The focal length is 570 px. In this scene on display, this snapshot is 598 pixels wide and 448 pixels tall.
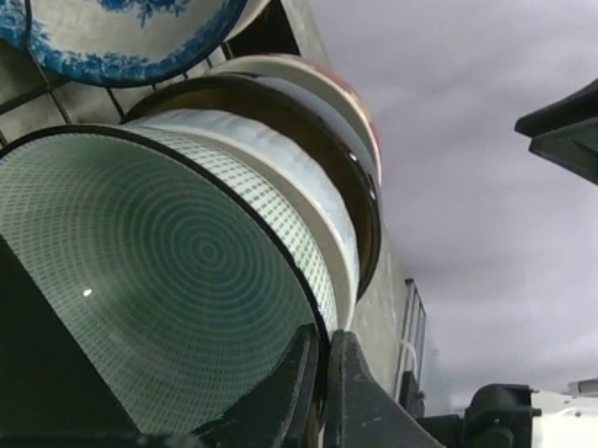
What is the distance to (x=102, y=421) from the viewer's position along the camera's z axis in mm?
158

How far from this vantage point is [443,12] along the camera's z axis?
2.240 feet

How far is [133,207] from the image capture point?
17.9 cm

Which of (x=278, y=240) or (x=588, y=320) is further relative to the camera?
(x=588, y=320)

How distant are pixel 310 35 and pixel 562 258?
1.563 feet

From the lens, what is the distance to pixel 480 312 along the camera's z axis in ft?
2.882

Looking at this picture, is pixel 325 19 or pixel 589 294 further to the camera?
pixel 589 294

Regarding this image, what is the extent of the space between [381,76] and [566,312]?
463 millimetres

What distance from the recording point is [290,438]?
0.077 meters

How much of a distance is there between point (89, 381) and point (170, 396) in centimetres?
4.0

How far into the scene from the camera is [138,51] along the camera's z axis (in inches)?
9.73

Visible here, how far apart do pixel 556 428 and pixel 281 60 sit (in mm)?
486

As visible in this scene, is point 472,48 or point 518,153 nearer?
point 472,48

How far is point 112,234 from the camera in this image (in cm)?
18.3

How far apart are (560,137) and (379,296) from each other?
30.7cm

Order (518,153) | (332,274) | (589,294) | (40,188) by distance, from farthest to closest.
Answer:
(589,294) → (518,153) → (332,274) → (40,188)

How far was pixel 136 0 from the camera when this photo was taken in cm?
26.1

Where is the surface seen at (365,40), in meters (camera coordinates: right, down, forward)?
(0.083, -0.225, 0.715)

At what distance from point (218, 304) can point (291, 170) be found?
0.168ft

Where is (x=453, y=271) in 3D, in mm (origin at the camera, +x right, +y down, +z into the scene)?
(236, 72, 852)

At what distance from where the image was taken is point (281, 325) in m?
0.177

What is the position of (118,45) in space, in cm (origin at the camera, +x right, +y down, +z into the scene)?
(-7.4, -7.3, 25.1)

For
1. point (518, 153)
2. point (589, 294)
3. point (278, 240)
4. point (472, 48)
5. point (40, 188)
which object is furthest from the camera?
point (589, 294)
